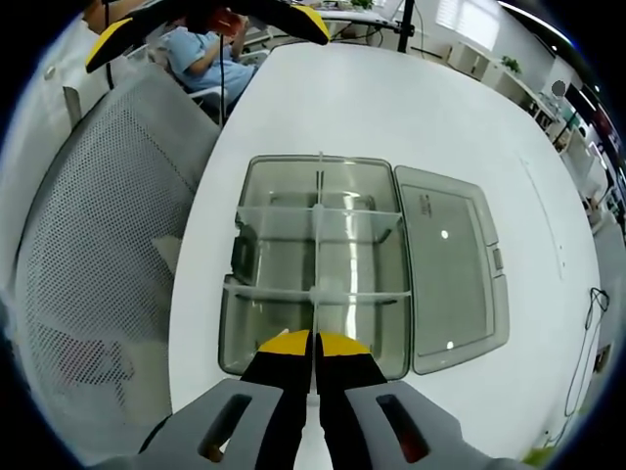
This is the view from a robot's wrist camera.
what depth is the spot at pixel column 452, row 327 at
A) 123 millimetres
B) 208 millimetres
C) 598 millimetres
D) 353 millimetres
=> A)
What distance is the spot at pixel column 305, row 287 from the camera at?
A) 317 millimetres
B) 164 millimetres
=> B)
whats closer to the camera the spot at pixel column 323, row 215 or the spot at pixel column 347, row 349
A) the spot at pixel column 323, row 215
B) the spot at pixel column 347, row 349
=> B)
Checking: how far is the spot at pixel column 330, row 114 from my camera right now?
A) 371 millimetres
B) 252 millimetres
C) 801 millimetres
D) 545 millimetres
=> B)
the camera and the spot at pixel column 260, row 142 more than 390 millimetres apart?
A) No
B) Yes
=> A)
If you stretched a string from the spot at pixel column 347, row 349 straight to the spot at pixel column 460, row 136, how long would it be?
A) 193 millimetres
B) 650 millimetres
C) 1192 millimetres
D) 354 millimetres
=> D)
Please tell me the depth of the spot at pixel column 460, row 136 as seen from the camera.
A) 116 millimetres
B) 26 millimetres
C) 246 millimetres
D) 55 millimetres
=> C)
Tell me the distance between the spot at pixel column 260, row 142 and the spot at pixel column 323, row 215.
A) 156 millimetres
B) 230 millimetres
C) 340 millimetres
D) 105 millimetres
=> A)
